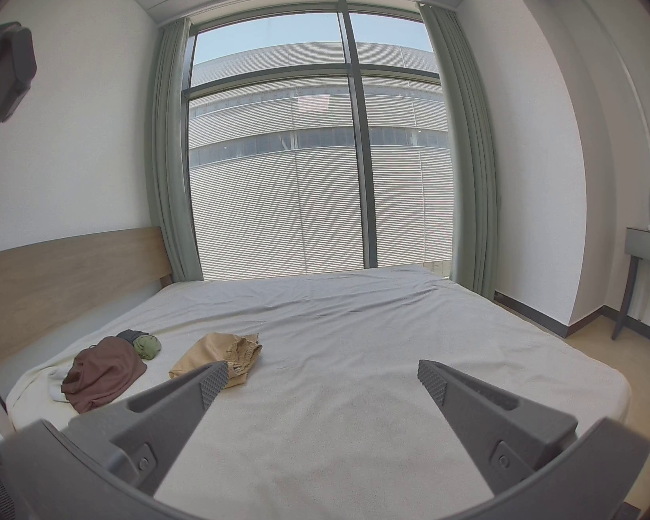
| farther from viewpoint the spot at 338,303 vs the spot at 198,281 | spot at 198,281 |
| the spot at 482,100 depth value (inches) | 46.2 |
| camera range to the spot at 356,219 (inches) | 62.8 |
